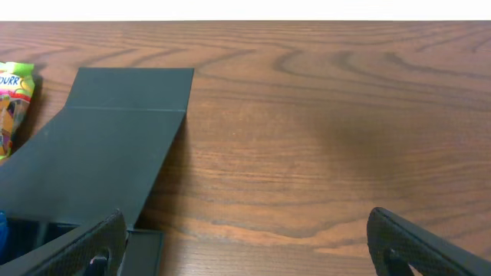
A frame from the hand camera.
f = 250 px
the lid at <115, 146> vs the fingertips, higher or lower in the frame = higher
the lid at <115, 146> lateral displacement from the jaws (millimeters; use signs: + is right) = -166
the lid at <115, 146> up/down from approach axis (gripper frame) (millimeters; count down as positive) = 72
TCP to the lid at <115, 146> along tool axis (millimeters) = 211
